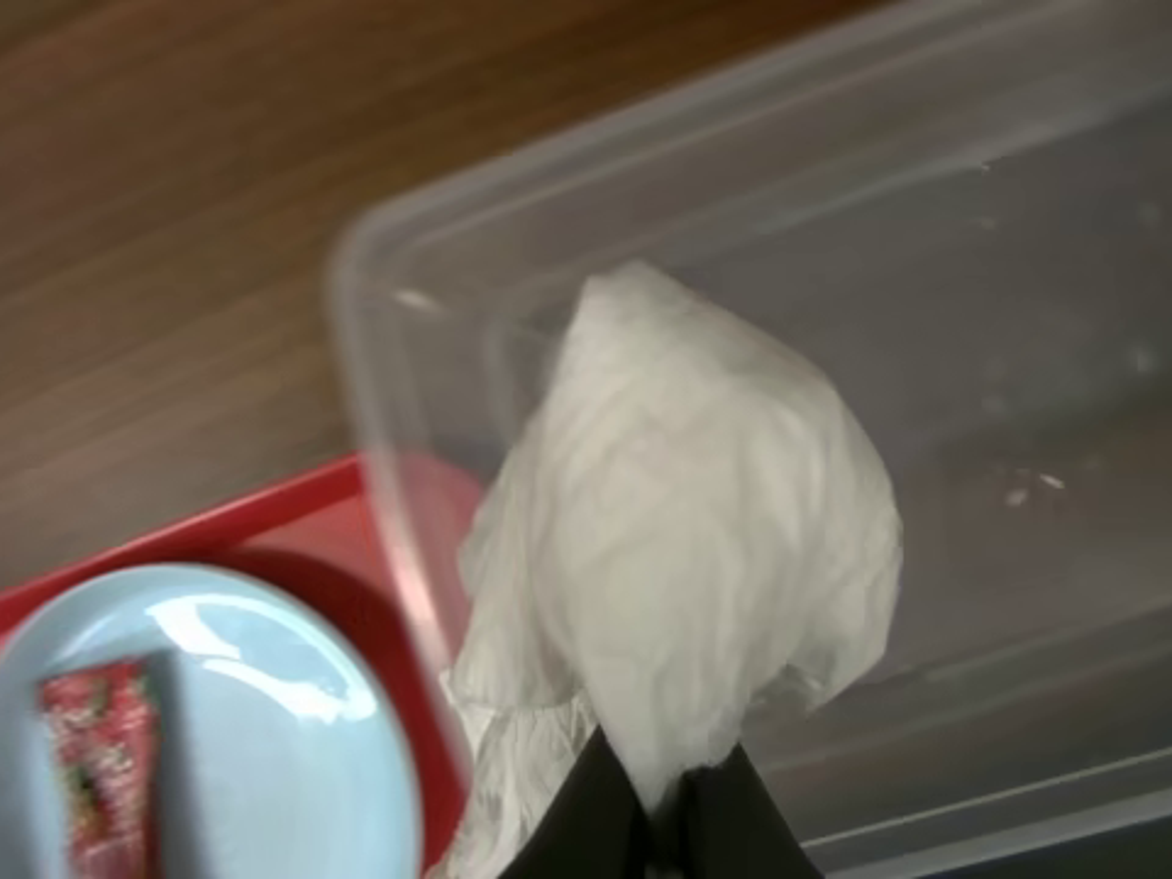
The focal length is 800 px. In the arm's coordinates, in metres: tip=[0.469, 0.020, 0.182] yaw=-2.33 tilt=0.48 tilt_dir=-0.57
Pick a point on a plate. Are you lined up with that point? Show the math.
Plate: pixel (286, 802)
Spot straight below the gripper: (713, 556)
Error right in the picture ≈ -0.157 m
Error up in the picture ≈ -0.094 m
Picture right, in the arm's axes = (cos(yaw), sin(yaw)) = (cos(-2.33), sin(-2.33)) = (-0.688, -0.725)
Picture up, in the arm's axes = (-sin(yaw), cos(yaw)) = (0.725, -0.688)
Move = error right * picture right + error up * picture up = -0.157 * (-0.688, -0.725) + (-0.094) * (0.725, -0.688) = (0.040, 0.178) m
Target = tip + move = (0.469, 0.020) + (0.040, 0.178) = (0.509, 0.198) m
Distance to move = sqrt(0.040^2 + 0.178^2) = 0.182 m
Lined up (within 0.02 m)? 0.182 >= 0.02, so no
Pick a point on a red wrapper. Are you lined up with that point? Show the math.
Red wrapper: pixel (101, 716)
Spot straight below the gripper: (713, 556)
Error right in the picture ≈ -0.229 m
Error up in the picture ≈ -0.064 m
Picture right, in the arm's axes = (cos(yaw), sin(yaw)) = (cos(-2.33), sin(-2.33)) = (-0.688, -0.725)
Picture up, in the arm's axes = (-sin(yaw), cos(yaw)) = (0.725, -0.688)
Move = error right * picture right + error up * picture up = -0.229 * (-0.688, -0.725) + (-0.064) * (0.725, -0.688) = (0.111, 0.210) m
Target = tip + move = (0.469, 0.020) + (0.111, 0.210) = (0.580, 0.230) m
Distance to move = sqrt(0.111^2 + 0.210^2) = 0.238 m
Lined up (within 0.02 m)? 0.238 >= 0.02, so no
